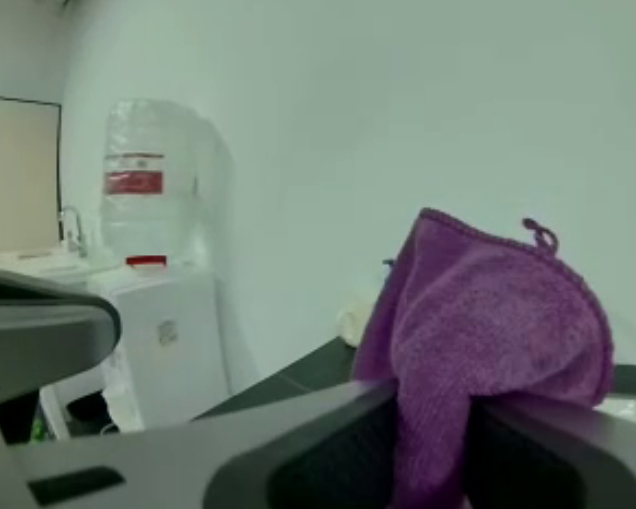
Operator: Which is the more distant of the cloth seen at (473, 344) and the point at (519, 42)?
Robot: The point at (519, 42)
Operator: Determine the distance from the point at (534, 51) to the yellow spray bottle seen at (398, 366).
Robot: Not visible
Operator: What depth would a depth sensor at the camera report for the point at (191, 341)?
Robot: Roughly 97.7 cm
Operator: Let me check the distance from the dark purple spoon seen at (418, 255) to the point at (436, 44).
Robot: No dark purple spoon in this image
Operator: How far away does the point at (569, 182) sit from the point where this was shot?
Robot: Roughly 41.8 cm
